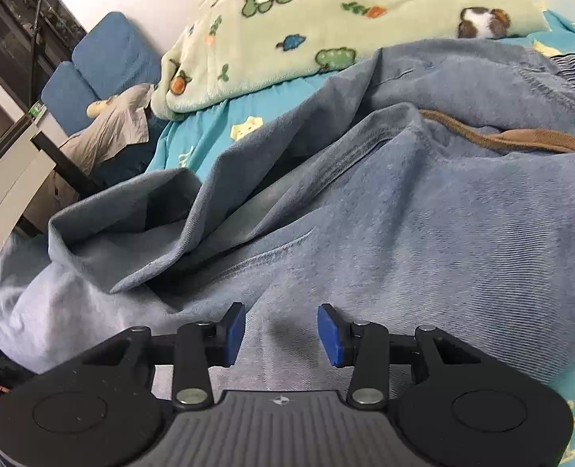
Between the spot at pixel (346, 86) and the spot at pixel (74, 139), the one more in the foreground is the spot at pixel (346, 86).
Between the spot at pixel (435, 138) and the spot at pixel (135, 8), the one more in the foreground is the spot at pixel (435, 138).
Between the spot at pixel (244, 121) and the spot at pixel (419, 190), the one more in the foreground is the spot at pixel (419, 190).
